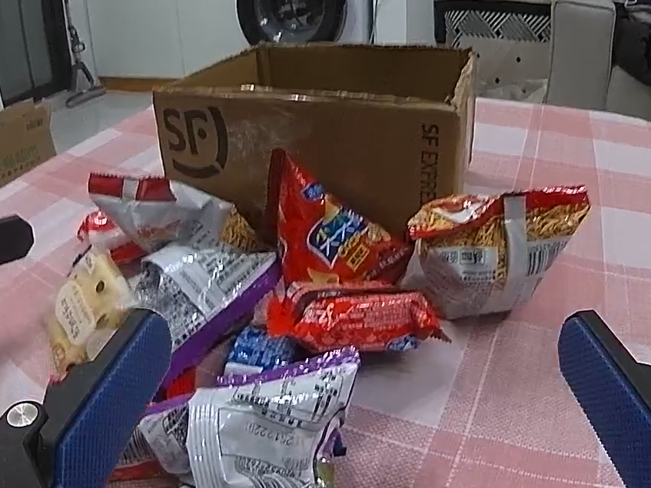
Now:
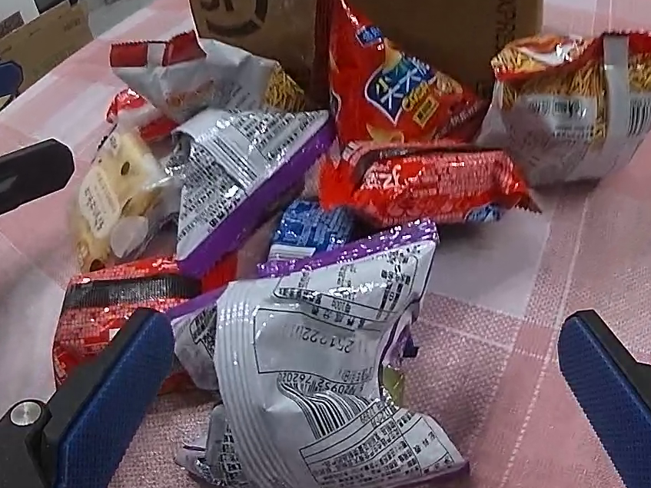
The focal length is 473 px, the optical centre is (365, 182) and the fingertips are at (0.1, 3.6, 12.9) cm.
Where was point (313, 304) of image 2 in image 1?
[263, 407]
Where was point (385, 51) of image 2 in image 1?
[325, 205]
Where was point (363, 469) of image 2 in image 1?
out of view
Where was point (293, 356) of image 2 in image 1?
[246, 445]
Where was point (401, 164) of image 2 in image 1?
[334, 303]
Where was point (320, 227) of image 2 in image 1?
[266, 351]
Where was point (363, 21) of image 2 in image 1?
[308, 179]
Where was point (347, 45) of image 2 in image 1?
[294, 201]
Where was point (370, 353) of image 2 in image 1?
[307, 448]
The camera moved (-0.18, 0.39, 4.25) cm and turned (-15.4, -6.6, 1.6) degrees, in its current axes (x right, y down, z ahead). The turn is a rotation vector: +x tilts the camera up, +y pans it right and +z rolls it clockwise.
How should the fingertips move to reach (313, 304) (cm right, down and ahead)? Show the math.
Match in image 1: (263, 407)
Lens distortion: too large to triangulate
Depth ≈ 11.8 cm
Right of the camera = (x - centre x) × depth / focal length = (313 - 365) × 11.8 / 473 = -1.3 cm
Down from the camera = (y - centre y) × depth / focal length = (304 - 182) × 11.8 / 473 = 3.0 cm
Offset = (right, down, depth) - fingertips = (-1.3, 3.0, 11.8) - (0.1, 3.6, 12.9) = (-1.4, -0.6, -1.1) cm
Is that point where the fingertips would close? yes
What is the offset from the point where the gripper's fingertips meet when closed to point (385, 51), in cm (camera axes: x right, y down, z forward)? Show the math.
Match in image 1: (325, 205)
Lens distortion: too large to triangulate
Depth ≈ 20.7 cm
Right of the camera ≈ 0.9 cm
Down from the camera ≈ -5.9 cm
Offset = (right, down, depth) - fingertips = (0.9, -5.9, 20.7) - (0.1, 3.6, 12.9) = (0.8, -9.5, 7.8) cm
Is that point where the fingertips would close? no
